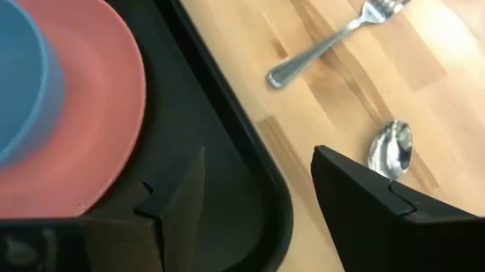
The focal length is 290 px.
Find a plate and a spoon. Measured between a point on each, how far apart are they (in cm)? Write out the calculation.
Plate: pixel (48, 187), depth ~ 24.8 cm
Spoon: pixel (391, 145), depth ~ 25.6 cm
Difference in the image plane ~ 30.4 cm
Depth difference = 25.6 - 24.8 = 0.8 cm
Straight-line distance = sqrt(difference in the image plane**2 + depth difference**2) = sqrt(30.4**2 + 0.8**2) = 30.4 cm
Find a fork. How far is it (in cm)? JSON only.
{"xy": [387, 3], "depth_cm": 30.2}
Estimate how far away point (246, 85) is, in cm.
28.2
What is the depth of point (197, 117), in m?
0.271
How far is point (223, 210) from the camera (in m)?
0.253
